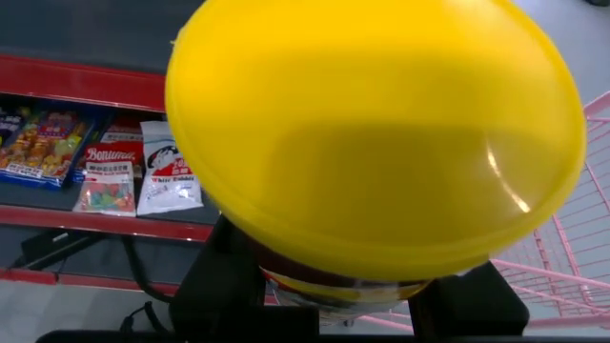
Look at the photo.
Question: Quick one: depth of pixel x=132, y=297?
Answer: Pixel x=132, y=297 sits about 100.0 cm away.

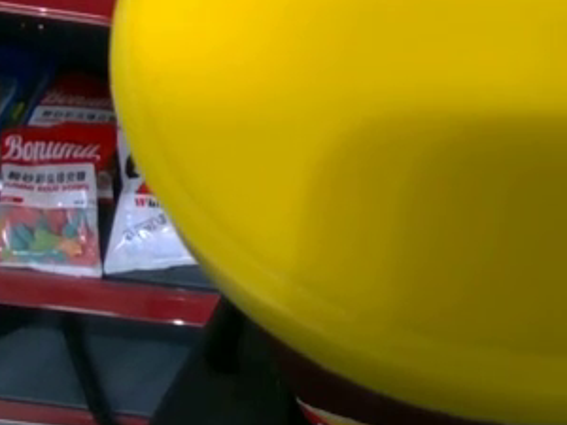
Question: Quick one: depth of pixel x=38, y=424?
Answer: Pixel x=38, y=424 sits about 106.5 cm away.

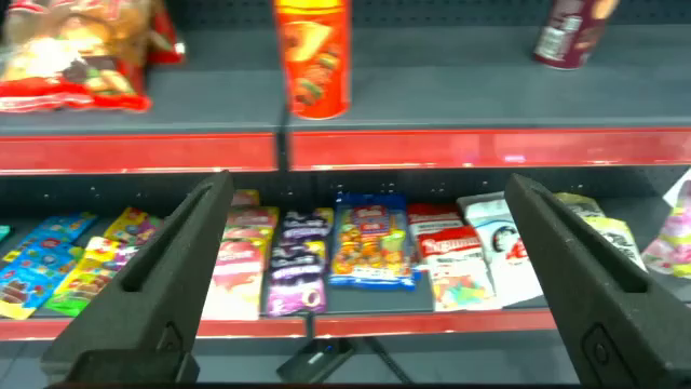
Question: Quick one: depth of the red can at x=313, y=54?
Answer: The red can at x=313, y=54 sits about 32.6 cm away.

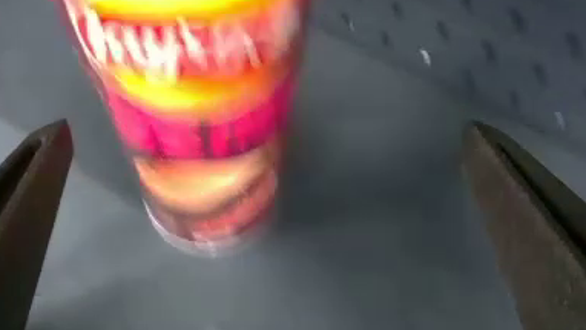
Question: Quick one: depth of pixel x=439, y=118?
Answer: Pixel x=439, y=118 sits about 28.4 cm away.

